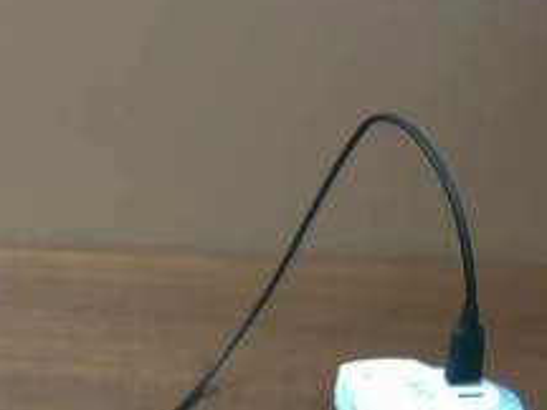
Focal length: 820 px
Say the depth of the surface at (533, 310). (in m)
0.586
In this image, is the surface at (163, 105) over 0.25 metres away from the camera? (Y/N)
Y
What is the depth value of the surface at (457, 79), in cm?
61.2
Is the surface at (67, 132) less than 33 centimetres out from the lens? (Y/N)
N
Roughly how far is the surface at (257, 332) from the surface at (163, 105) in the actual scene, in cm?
18.6
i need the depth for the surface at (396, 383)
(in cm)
39.8
